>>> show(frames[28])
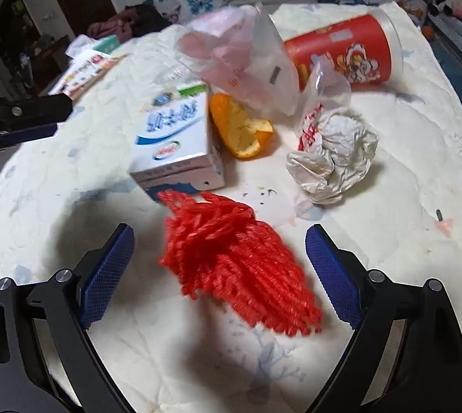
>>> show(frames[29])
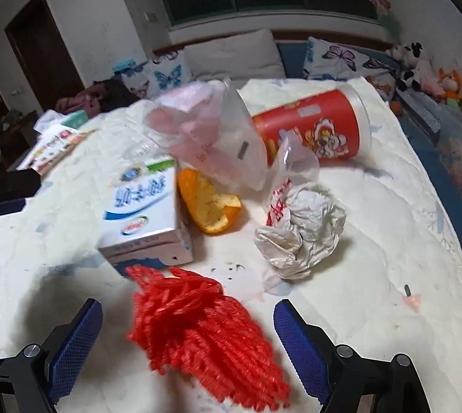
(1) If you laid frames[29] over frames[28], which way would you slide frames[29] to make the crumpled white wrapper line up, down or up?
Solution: Up
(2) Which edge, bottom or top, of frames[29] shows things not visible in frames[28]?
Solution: Top
